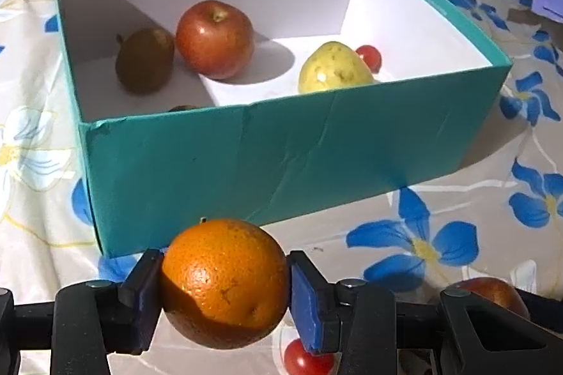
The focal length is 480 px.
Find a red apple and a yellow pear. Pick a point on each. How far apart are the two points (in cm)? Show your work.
Red apple: pixel (215, 31), depth ≈ 37.1 cm
Yellow pear: pixel (333, 66), depth ≈ 34.7 cm
Offset across the image ≈ 9.3 cm
Depth offset = 37.1 - 34.7 = 2.4 cm
Straight-line distance = √(offset across the image² + depth offset²) = √(9.3² + 2.4²) = 9.6 cm
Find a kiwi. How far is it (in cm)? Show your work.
Position in the image: (144, 60)
Opposite edges: (115, 61), (173, 61)
Span in the image = 173 - 115 = 58 px
Physical span ≈ 4.7 cm
Depth = focal length · physical span / span in the image = 480 · 4.7 / 58 = 38.9 cm
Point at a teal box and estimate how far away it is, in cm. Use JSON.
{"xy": [261, 153], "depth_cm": 25.0}
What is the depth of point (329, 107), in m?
0.243
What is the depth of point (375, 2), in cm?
42.3
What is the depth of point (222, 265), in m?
0.121
